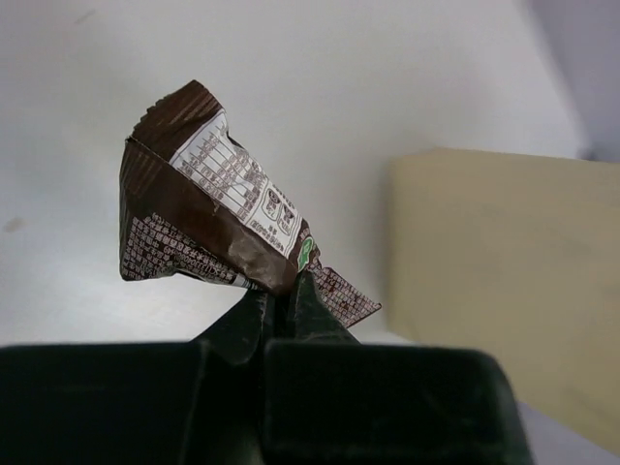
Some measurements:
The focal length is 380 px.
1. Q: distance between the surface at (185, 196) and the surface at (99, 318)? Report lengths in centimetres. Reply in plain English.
The actual distance between the surface at (185, 196) and the surface at (99, 318) is close to 20.9 cm.
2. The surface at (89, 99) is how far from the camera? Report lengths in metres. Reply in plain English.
The surface at (89, 99) is at a depth of 0.238 m.
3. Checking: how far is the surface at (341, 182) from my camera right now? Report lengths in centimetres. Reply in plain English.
The camera is separated from the surface at (341, 182) by 37.2 cm.
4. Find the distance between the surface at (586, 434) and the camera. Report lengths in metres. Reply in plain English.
In this image, the depth of the surface at (586, 434) is roughly 0.256 m.
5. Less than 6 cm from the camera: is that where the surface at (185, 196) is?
nope
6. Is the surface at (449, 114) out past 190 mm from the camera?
yep
